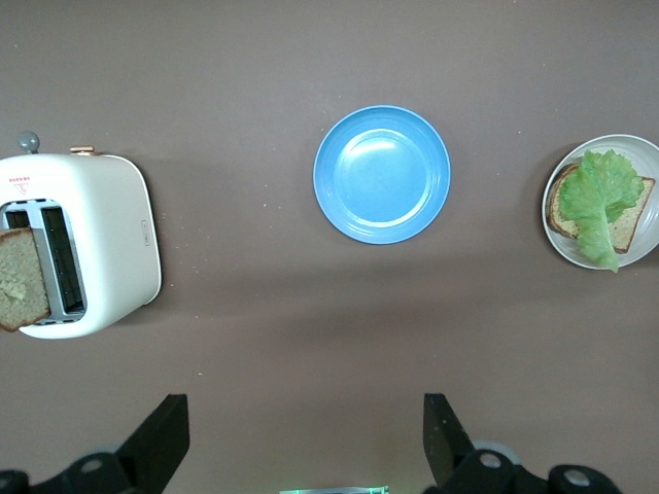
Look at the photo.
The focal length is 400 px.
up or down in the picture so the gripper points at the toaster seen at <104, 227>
up

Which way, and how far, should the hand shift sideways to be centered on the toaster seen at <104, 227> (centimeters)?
left by 26.7

